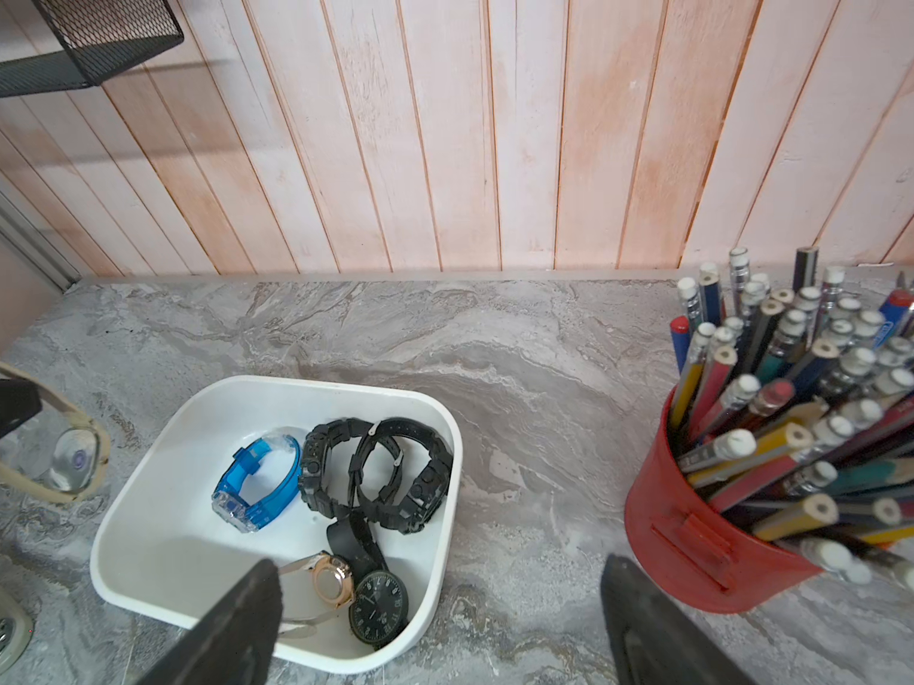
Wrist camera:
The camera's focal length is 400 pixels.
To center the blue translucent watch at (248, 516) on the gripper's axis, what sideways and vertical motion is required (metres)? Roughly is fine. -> Left 0.15m and down 0.15m
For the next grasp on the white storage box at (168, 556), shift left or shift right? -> Left
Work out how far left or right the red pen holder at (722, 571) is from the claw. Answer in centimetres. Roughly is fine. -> Right 14cm
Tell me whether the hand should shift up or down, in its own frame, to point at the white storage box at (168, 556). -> Down
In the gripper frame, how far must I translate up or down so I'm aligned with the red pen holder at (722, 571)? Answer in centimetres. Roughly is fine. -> Down 9cm
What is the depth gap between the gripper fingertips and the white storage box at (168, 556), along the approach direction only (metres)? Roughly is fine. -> 0.14m
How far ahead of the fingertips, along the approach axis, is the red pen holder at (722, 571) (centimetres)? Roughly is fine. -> 7cm
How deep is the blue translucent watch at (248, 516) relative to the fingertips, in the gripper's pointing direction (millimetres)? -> 160mm
